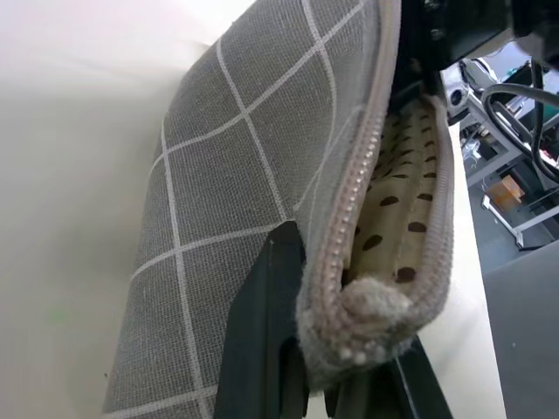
| camera depth of pixel (487, 367) | 23 cm |
| far object pixel (175, 170) vs pixel (162, 82) | pixel (162, 82) |
| farther item, pixel (225, 49) vs pixel (231, 210) | pixel (225, 49) |
| camera depth of pixel (244, 337) | 6 cm |
| distance from camera to pixel (216, 78) | 13 cm |
| pixel (244, 337)–pixel (231, 210) distance | 5 cm |
